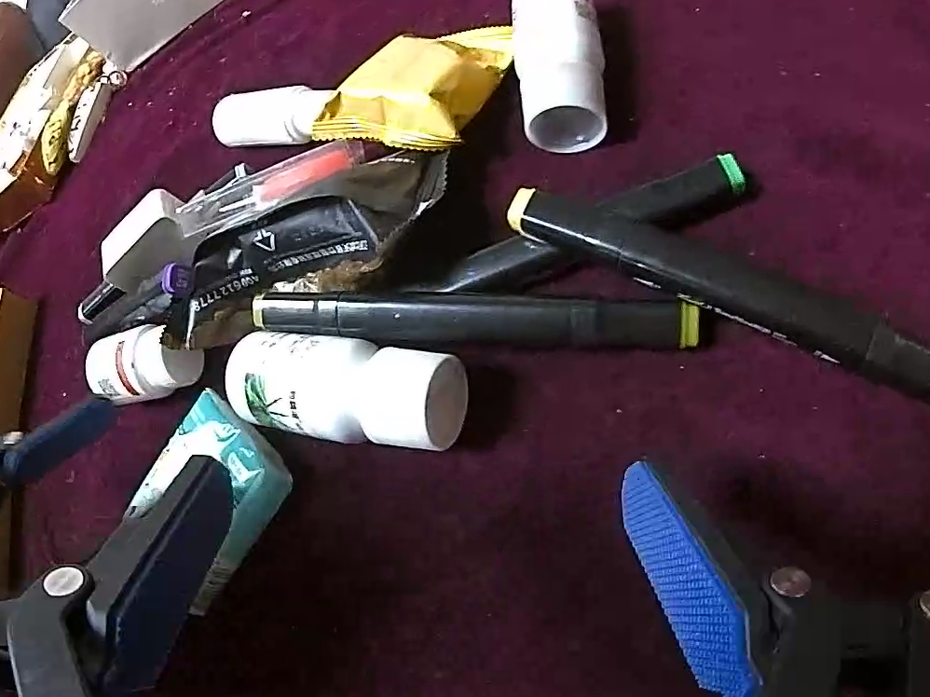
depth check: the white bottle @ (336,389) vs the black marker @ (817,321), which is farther the white bottle
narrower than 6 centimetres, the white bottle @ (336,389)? yes
